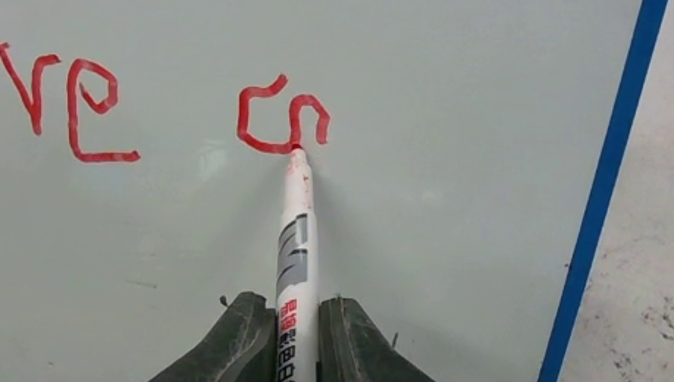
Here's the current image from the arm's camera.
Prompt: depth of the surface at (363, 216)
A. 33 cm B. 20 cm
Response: B

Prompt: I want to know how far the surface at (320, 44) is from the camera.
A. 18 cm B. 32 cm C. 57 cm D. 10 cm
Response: A

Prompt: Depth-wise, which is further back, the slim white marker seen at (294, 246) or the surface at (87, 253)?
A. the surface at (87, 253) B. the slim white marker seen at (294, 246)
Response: A

